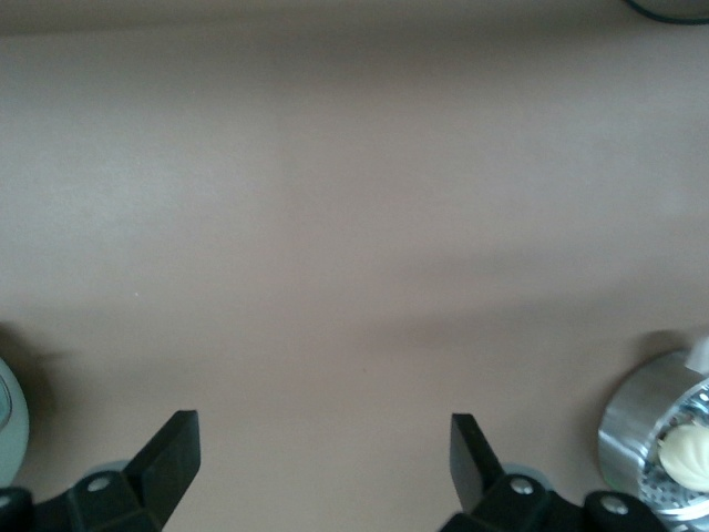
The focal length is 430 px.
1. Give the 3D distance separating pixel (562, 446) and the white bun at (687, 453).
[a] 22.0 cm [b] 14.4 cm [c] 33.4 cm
b
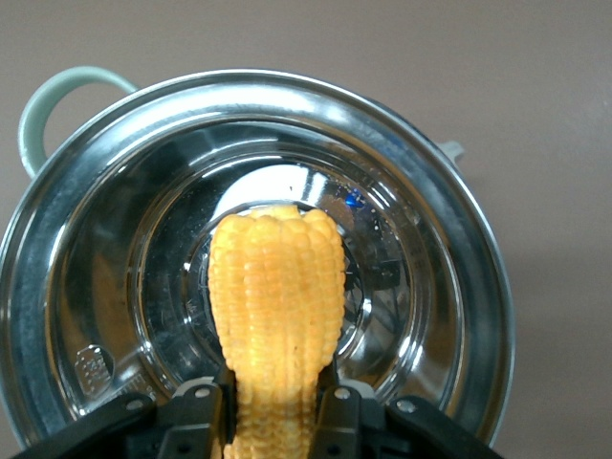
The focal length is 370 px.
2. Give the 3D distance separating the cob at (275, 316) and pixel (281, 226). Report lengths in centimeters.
3.1 cm
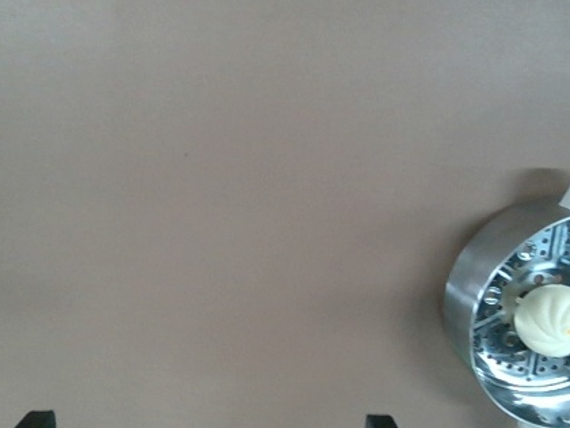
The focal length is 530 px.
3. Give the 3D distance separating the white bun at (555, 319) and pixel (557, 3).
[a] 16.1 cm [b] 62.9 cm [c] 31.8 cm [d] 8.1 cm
c
